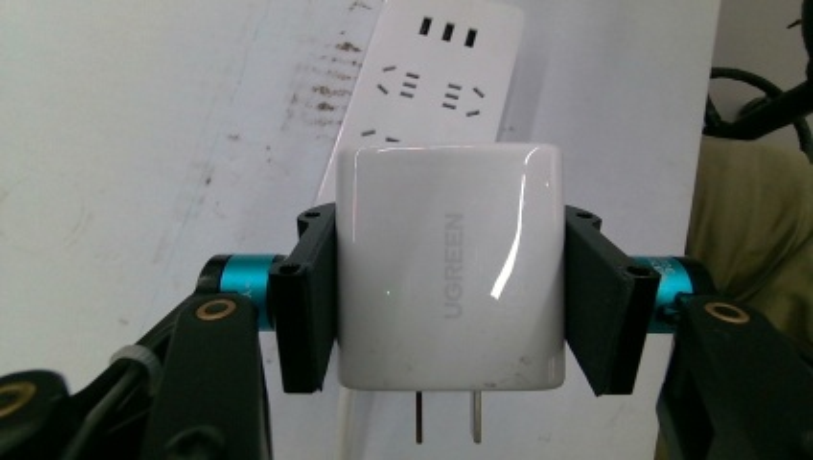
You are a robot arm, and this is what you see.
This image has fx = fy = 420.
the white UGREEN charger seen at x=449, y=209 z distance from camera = 3.0 inches
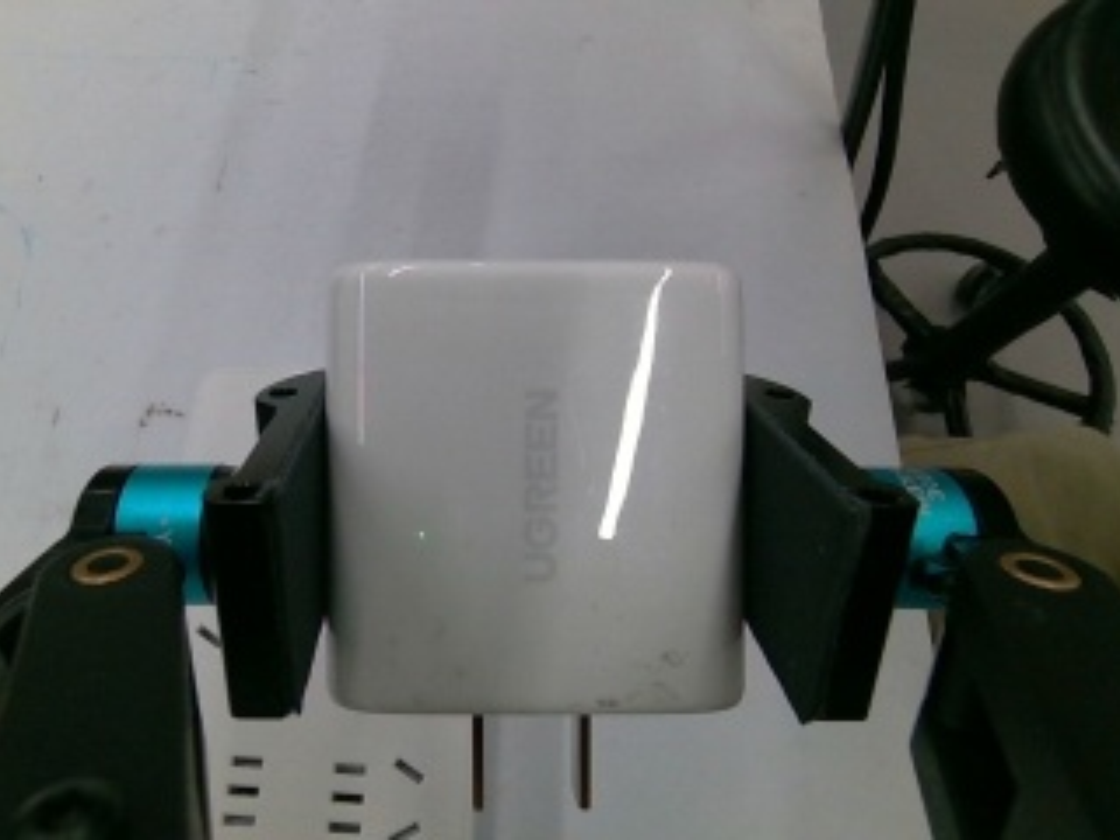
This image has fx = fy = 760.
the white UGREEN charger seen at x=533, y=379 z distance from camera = 3.0 inches
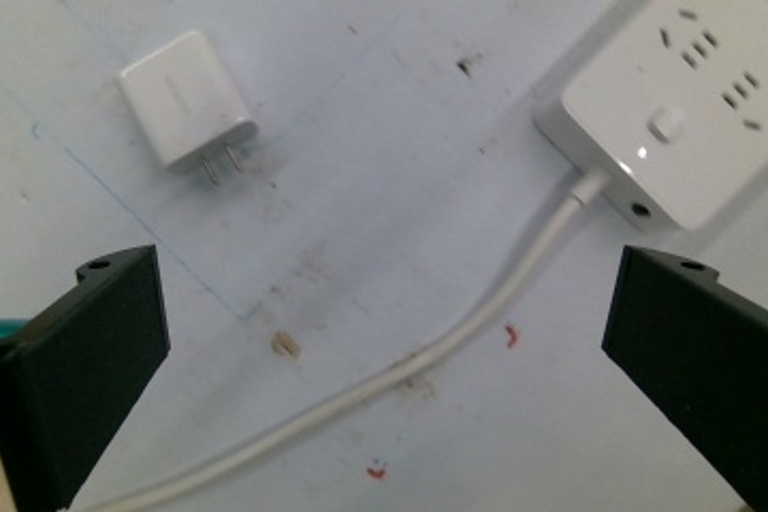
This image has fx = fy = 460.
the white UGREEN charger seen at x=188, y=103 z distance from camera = 8.6 inches
